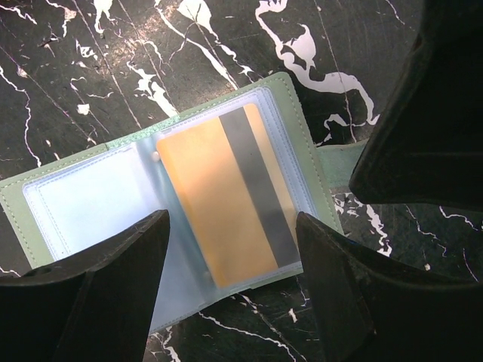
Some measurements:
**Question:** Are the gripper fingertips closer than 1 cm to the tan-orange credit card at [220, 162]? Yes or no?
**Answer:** no

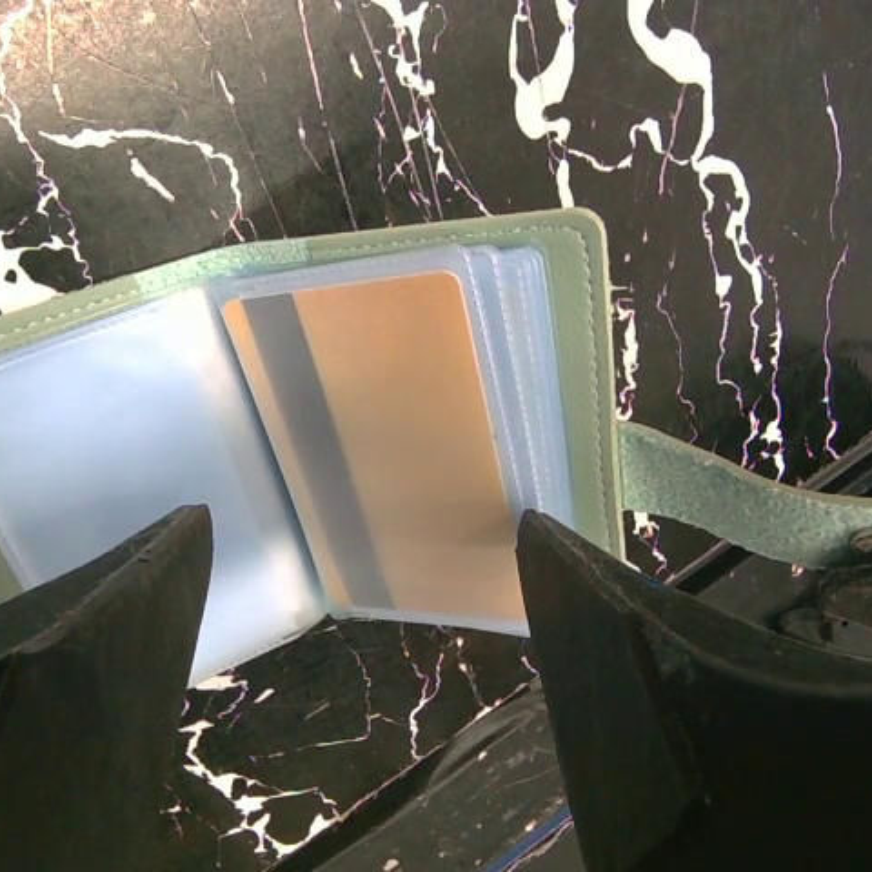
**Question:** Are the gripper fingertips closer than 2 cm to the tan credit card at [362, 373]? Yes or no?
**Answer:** no

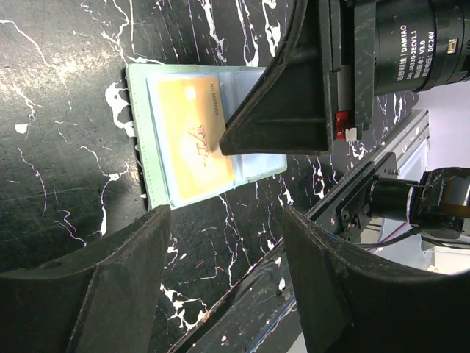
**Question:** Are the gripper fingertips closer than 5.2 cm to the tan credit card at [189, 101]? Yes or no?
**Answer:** no

